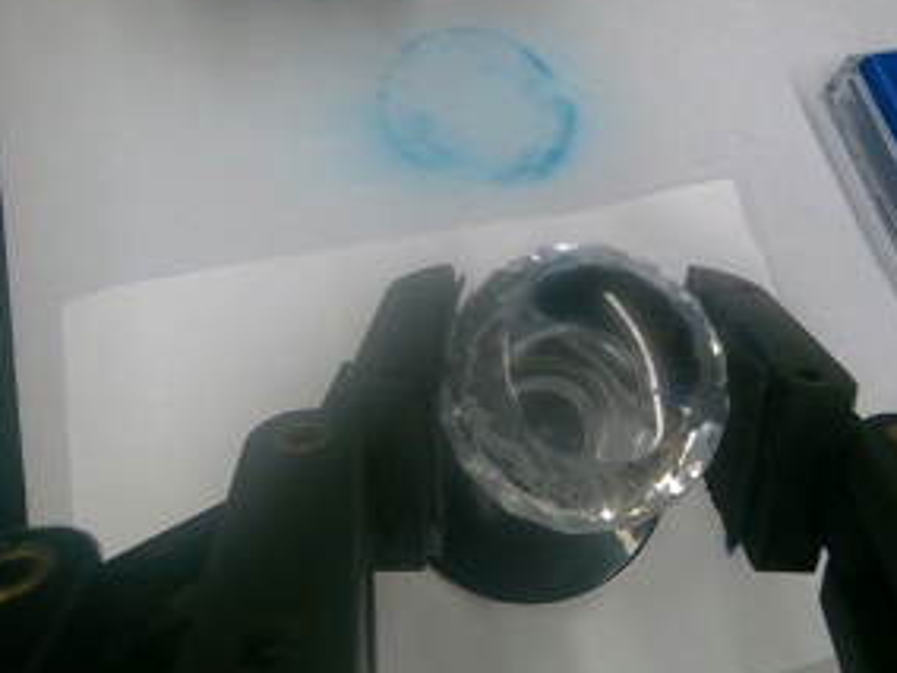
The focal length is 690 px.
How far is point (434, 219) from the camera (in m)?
0.156
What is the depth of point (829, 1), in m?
0.196
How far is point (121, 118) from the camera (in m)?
0.156
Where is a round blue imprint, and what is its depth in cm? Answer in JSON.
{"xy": [475, 109], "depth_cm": 16.8}
